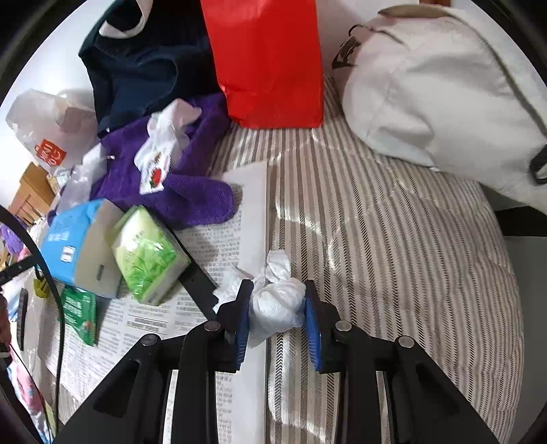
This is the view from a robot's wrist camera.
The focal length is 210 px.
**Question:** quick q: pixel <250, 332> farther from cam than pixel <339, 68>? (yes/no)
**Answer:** No.

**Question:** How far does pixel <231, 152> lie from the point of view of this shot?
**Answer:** About 22.8 centimeters.

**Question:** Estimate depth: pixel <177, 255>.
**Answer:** About 13.8 centimeters.

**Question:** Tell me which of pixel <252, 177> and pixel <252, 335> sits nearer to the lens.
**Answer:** Pixel <252, 335>.

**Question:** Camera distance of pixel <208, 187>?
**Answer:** About 16.5 centimeters.

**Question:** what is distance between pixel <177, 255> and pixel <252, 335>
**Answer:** About 7.6 centimeters.

